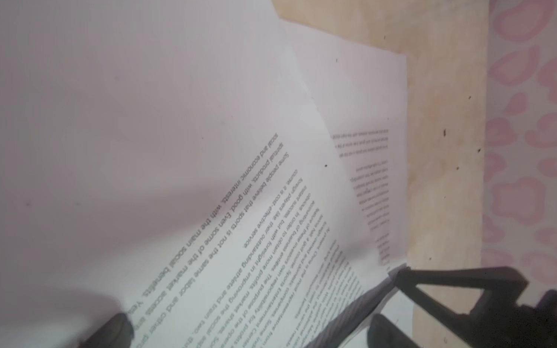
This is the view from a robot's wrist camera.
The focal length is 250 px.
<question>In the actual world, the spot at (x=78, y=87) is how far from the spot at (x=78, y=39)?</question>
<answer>1.5 centimeters</answer>
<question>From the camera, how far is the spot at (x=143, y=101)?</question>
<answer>9.4 centimeters</answer>
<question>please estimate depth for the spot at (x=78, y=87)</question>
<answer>7.9 centimeters</answer>
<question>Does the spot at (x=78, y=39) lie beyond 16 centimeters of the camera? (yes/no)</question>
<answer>no</answer>
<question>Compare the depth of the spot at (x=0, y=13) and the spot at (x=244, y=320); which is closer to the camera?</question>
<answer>the spot at (x=0, y=13)</answer>
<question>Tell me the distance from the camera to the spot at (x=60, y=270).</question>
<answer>7.6 centimeters</answer>
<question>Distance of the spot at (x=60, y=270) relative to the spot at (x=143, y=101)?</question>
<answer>6.4 centimeters</answer>
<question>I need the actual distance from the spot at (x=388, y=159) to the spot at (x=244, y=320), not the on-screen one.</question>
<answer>19.2 centimeters</answer>
